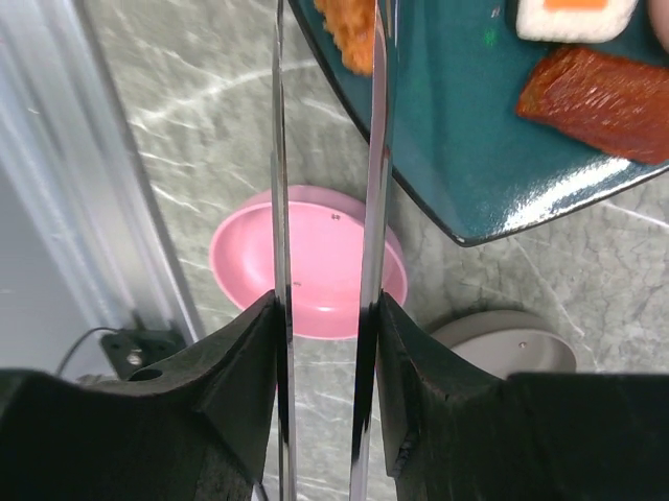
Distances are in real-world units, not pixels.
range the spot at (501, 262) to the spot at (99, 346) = 12.6 inches
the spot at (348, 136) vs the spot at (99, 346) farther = The spot at (99, 346)
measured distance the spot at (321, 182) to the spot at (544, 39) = 5.0 inches
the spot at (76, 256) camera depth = 11.4 inches
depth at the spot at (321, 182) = 9.2 inches
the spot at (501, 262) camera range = 9.6 inches
